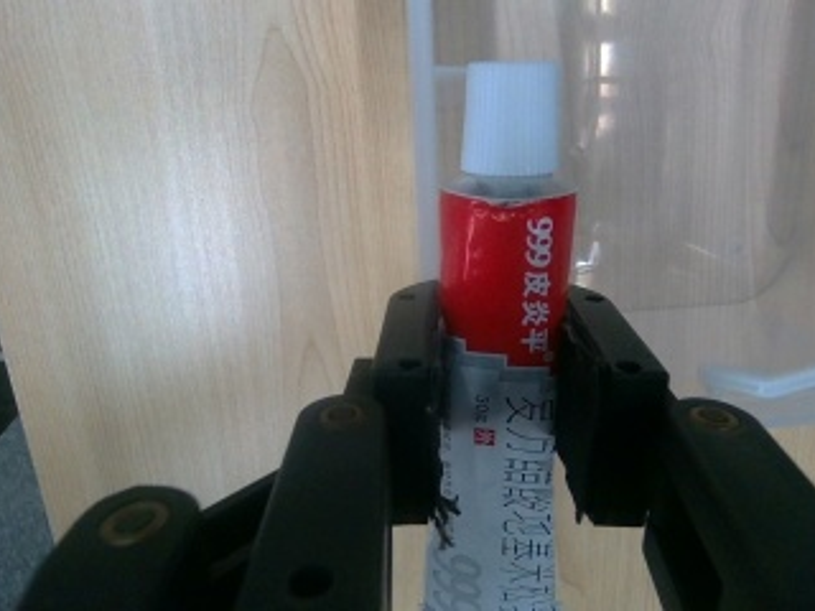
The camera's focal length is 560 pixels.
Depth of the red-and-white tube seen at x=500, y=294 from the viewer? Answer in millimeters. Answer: about 85 millimeters
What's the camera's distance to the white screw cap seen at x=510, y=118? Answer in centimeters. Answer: about 8.3 centimeters
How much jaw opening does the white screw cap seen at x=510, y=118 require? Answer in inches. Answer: about 0.6 inches
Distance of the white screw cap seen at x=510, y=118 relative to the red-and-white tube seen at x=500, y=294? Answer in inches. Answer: about 1.0 inches
